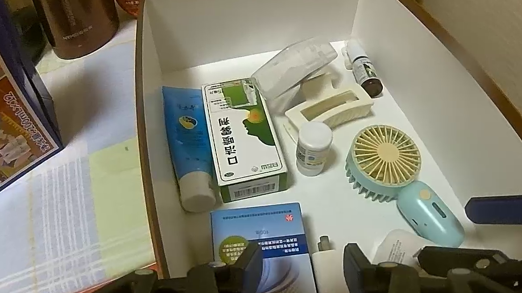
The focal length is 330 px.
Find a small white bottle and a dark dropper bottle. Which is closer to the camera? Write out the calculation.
Small white bottle: pixel (312, 149), depth ≈ 26.0 cm
Dark dropper bottle: pixel (364, 69), depth ≈ 34.7 cm
Depths: 26.0 < 34.7
Answer: small white bottle
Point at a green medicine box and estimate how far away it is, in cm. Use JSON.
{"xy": [244, 140], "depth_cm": 27.2}
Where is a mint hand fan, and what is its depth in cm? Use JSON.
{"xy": [385, 158], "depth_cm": 27.2}
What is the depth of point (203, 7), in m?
0.293
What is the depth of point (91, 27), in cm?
34.4
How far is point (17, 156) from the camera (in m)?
0.242
